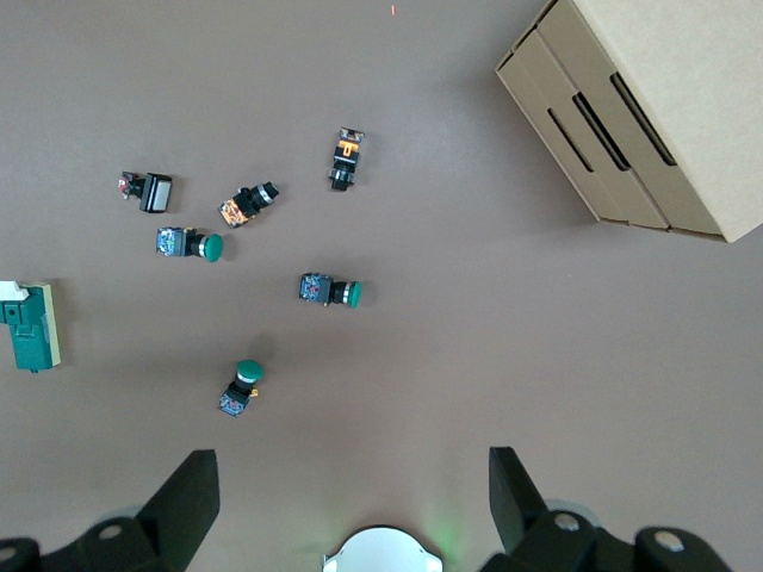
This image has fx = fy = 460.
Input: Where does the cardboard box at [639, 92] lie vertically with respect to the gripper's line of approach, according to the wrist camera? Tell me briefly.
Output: Should be 187 mm up.
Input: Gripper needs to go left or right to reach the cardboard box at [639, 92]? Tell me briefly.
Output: Going by the photo, right.
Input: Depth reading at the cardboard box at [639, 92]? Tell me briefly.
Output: 349 mm from the camera.
